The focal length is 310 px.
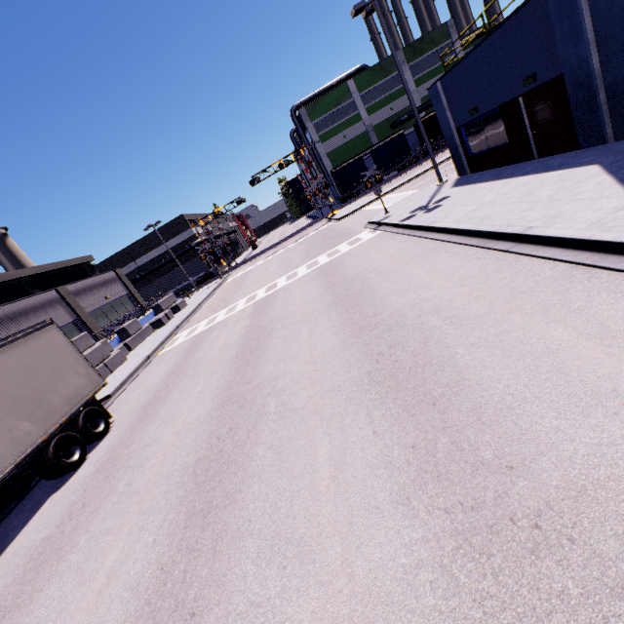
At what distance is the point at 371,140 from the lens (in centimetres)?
4816

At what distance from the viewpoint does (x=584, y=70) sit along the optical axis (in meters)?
9.27

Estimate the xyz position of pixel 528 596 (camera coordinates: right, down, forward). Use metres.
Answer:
(1.59, 2.09, 2.29)

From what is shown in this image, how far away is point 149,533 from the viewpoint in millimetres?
4953

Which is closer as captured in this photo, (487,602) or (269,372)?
(487,602)

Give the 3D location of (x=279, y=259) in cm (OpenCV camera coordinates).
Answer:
(-308, -492, 2945)

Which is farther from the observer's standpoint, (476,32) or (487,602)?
(476,32)

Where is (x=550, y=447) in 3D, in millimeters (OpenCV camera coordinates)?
(2376, 1346, 3109)

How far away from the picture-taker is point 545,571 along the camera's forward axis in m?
2.36

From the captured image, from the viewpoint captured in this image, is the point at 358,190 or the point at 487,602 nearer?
the point at 487,602

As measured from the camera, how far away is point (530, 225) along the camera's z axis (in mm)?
7254

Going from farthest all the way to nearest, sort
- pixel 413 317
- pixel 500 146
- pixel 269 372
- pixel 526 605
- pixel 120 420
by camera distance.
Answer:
pixel 500 146
pixel 120 420
pixel 269 372
pixel 413 317
pixel 526 605

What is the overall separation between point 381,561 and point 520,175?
1334cm

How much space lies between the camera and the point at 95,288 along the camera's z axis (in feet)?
87.6

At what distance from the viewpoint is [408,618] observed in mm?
2516

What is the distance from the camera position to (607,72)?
8945mm

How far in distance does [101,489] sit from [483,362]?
8335mm

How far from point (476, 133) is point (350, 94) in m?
38.8

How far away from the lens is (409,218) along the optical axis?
14.8 meters

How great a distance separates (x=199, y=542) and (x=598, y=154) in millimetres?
13684

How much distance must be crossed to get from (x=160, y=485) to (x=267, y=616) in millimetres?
3900

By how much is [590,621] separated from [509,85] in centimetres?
1598

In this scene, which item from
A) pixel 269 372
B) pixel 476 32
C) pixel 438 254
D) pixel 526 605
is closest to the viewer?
pixel 526 605
